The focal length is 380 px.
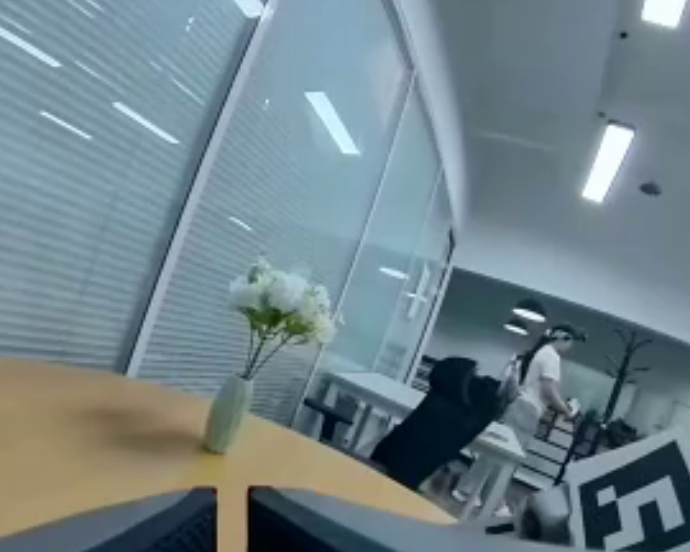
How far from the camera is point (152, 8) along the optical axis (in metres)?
0.610

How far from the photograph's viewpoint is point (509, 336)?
4.595 meters

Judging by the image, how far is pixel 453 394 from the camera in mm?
1426

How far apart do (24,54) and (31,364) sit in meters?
0.530

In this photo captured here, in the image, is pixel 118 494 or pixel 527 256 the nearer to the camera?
pixel 118 494

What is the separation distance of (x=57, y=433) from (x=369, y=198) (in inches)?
64.25

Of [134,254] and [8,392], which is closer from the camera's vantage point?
[8,392]

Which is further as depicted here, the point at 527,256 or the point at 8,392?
the point at 527,256

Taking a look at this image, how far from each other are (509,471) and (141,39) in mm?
1985

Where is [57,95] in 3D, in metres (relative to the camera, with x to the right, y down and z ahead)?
(-0.453, -0.318, 0.497)

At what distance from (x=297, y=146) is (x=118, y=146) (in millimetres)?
631

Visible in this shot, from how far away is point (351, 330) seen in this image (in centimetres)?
210.0

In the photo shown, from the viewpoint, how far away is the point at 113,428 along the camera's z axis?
17.68 inches

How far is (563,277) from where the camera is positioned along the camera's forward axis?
4.370m

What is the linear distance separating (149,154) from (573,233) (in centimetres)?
469.2

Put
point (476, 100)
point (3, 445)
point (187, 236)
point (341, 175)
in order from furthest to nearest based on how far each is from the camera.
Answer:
1. point (476, 100)
2. point (341, 175)
3. point (187, 236)
4. point (3, 445)

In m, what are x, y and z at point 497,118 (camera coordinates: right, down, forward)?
(1.491, -1.485, 3.686)

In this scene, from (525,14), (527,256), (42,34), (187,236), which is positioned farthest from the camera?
(527,256)

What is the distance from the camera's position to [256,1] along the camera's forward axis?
0.860 metres

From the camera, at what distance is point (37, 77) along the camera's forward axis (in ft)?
1.492

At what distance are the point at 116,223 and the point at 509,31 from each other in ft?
10.317

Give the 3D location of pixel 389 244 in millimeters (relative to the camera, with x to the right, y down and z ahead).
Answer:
(257, -183, 2275)

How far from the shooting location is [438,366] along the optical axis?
160.9 centimetres
